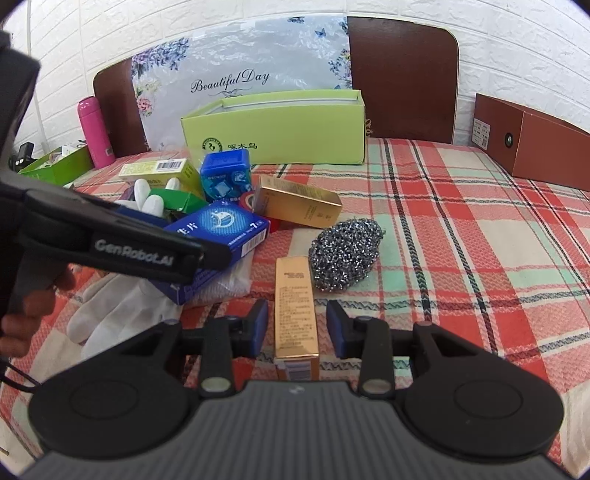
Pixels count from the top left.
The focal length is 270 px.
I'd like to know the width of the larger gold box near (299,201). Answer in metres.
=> approx. 0.037 meters
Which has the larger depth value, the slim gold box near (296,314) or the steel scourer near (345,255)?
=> the steel scourer
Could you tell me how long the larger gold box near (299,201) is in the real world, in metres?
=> approx. 0.084 meters
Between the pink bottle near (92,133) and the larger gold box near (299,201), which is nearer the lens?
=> the larger gold box
